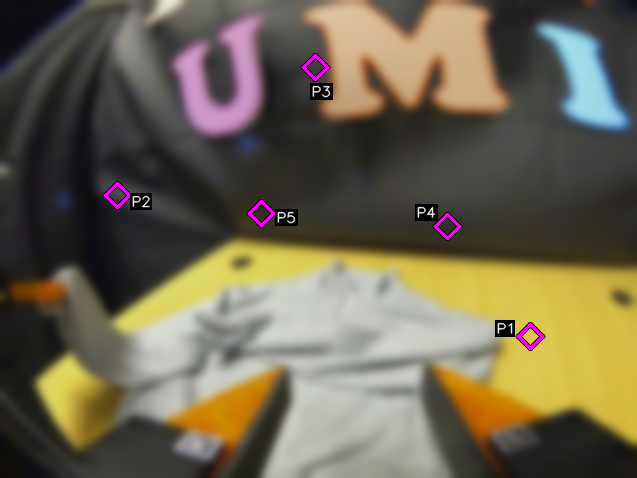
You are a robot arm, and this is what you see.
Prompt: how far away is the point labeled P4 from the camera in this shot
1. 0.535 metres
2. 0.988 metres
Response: 1.

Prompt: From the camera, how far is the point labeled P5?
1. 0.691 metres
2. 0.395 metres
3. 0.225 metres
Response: 1.

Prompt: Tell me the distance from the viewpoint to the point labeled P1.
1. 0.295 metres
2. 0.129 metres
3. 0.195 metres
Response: 1.

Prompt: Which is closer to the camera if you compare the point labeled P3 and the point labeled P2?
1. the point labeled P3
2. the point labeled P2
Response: 1.

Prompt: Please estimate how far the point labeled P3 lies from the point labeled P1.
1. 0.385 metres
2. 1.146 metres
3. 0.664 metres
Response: 3.

